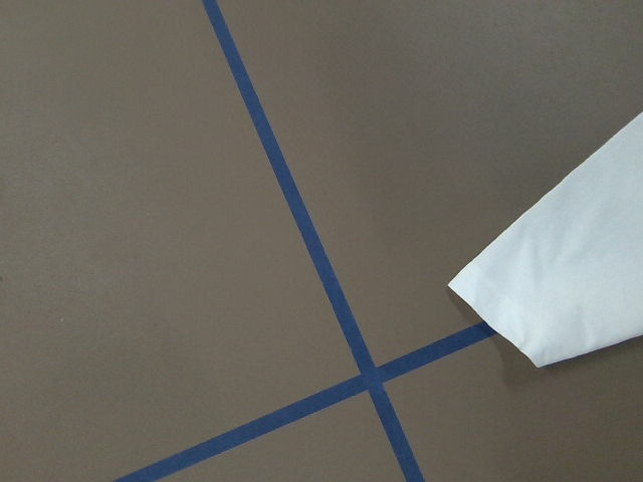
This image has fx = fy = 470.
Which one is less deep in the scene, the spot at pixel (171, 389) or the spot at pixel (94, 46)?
That's the spot at pixel (171, 389).
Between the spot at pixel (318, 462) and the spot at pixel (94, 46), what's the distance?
I get 33.1 cm.
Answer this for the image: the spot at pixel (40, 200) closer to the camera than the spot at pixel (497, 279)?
No.
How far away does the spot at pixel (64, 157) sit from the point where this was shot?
33.2 cm, roughly.
